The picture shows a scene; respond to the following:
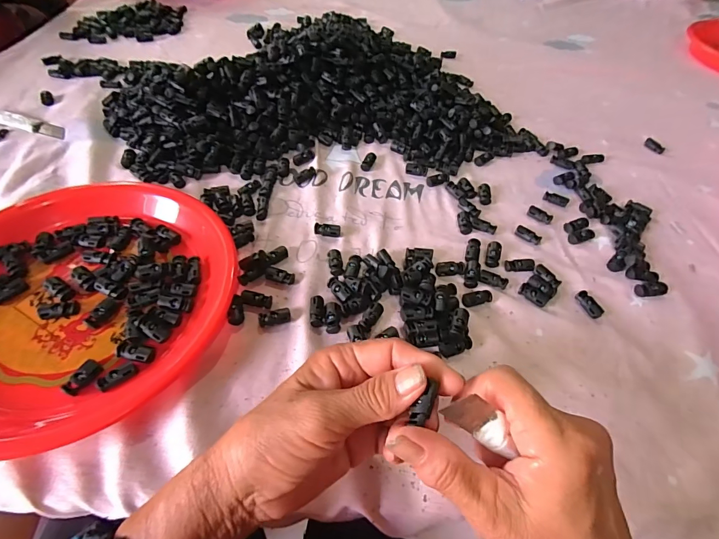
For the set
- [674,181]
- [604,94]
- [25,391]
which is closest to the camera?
[25,391]

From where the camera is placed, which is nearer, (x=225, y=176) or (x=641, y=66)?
(x=225, y=176)

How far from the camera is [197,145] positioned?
0.432 metres

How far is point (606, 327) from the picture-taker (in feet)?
1.136

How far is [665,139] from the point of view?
1.741 feet

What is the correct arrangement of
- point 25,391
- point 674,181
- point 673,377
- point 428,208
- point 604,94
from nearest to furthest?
point 25,391 → point 673,377 → point 428,208 → point 674,181 → point 604,94

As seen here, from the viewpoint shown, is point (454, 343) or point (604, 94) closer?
point (454, 343)

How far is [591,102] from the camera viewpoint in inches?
23.24

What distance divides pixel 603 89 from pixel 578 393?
0.545 m

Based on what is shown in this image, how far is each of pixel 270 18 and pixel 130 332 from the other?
0.662 metres

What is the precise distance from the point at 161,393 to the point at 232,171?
0.266m

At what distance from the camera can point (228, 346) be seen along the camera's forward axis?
1.042 ft

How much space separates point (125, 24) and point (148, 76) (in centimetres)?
24.1

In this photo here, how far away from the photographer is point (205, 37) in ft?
2.126

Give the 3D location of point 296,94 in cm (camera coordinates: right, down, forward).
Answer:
(-8.0, -22.5, 48.6)

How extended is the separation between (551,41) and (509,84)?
0.717 feet

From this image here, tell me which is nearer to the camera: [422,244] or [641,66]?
[422,244]

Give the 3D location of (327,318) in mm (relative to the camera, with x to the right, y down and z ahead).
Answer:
(-28, 43, 332)

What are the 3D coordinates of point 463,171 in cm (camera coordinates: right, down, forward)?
(13.1, -12.4, 47.6)

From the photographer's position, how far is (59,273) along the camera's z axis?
0.345 meters

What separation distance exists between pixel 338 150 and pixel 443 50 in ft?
1.164

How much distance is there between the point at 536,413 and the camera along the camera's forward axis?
180 mm

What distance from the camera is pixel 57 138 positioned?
1.525 feet
